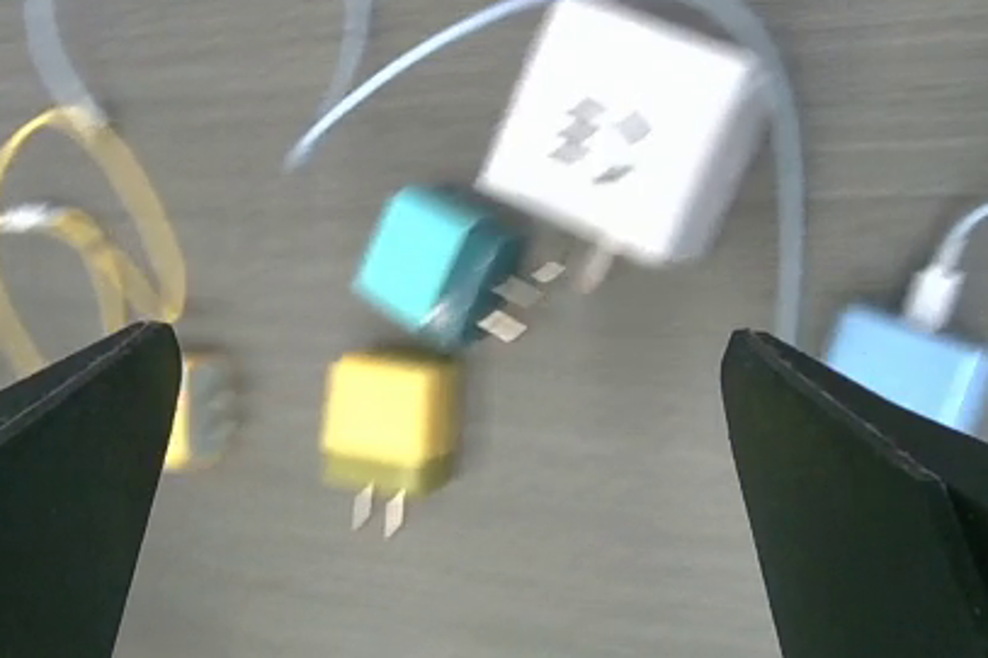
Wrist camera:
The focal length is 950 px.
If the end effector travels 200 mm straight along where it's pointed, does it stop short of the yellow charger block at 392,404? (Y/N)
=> N
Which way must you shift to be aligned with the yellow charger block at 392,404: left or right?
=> Left
